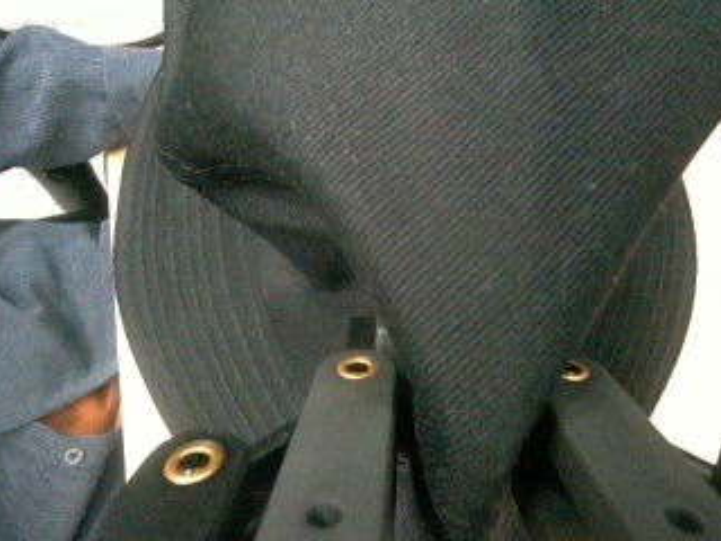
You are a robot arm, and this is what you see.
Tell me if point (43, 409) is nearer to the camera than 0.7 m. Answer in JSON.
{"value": true}

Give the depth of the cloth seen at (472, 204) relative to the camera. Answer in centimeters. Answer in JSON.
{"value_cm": 6.3}

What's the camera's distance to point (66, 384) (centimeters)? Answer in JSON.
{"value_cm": 40.6}

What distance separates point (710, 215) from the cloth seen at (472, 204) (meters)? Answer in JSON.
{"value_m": 0.487}

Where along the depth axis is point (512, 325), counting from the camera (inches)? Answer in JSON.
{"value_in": 2.5}

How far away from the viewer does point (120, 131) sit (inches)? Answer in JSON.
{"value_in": 17.4}

